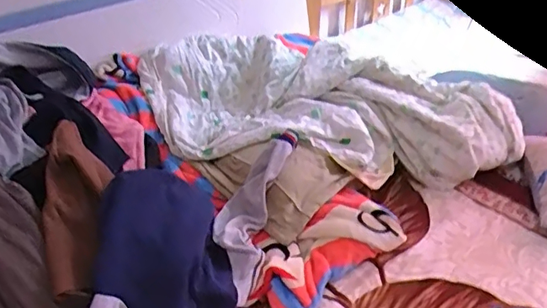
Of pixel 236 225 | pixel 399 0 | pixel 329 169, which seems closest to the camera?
pixel 236 225

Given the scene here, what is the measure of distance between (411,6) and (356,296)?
6.098 feet

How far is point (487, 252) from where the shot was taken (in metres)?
1.221

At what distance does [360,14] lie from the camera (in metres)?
2.414

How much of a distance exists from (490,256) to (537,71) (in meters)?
1.248

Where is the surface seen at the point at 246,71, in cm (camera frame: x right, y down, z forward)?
(-9.0, -27.3, 174.1)

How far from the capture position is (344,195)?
4.200 ft

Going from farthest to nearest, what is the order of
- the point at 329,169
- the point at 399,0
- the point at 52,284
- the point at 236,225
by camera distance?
the point at 399,0, the point at 329,169, the point at 236,225, the point at 52,284

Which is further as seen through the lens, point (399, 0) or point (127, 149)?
point (399, 0)

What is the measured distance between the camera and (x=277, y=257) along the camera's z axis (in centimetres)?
114.6

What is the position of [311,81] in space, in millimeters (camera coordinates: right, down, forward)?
(110, -209, 1518)

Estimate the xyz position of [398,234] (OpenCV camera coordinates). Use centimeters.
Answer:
(28.4, 18.3, 120.1)

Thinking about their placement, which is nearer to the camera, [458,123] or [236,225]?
[236,225]

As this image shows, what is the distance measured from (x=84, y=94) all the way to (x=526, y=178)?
48.43 inches

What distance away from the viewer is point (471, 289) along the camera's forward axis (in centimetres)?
113.4

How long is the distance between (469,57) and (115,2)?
1.471 meters

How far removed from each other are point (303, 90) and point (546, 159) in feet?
2.217

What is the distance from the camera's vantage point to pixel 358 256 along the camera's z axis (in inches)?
46.81

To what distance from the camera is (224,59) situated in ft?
5.686

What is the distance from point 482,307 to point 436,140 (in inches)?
17.89

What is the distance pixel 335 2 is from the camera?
2.249 meters

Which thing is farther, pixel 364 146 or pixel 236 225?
pixel 364 146

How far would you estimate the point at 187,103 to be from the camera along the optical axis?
5.298ft
